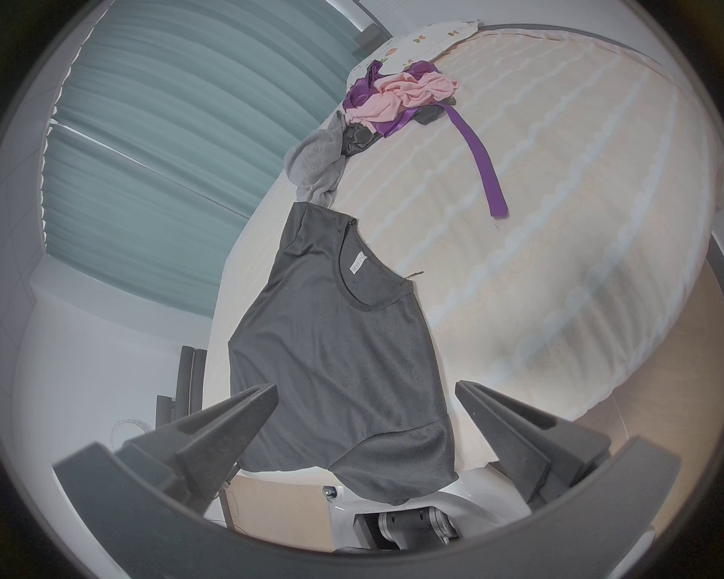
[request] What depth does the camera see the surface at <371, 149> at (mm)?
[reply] 387
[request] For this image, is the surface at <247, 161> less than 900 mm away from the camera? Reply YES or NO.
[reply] NO
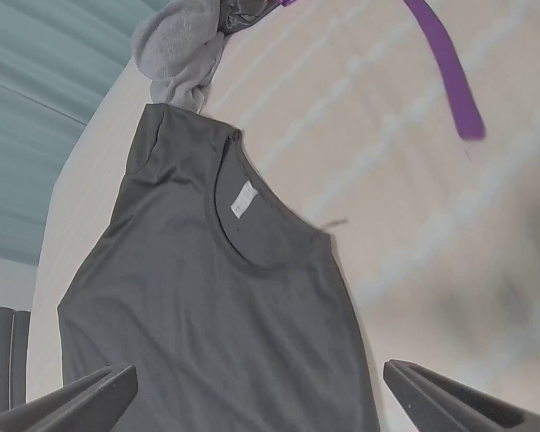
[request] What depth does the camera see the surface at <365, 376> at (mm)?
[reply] 140
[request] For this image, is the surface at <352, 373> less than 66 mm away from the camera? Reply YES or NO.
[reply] NO
